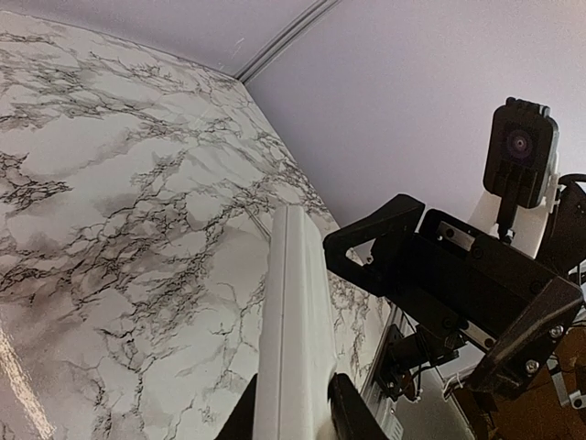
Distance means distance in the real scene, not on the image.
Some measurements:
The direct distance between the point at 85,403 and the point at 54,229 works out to 139 mm.
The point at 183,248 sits 312 mm from the camera.
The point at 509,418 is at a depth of 1650 mm.
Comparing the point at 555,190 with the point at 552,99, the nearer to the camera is the point at 555,190.
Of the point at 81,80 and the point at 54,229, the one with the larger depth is the point at 81,80.
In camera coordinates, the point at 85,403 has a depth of 152 mm.
